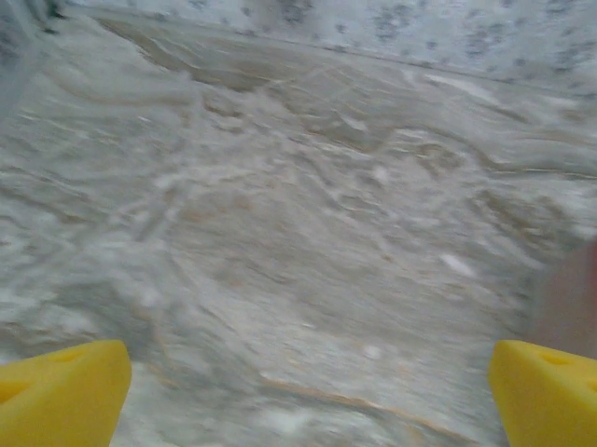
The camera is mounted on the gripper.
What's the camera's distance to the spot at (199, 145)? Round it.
14 in
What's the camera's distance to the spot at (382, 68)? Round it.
17 in
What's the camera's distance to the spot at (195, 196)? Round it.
13 in
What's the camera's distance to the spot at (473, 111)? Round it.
17 in
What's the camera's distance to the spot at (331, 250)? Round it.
13 in
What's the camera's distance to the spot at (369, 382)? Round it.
11 in
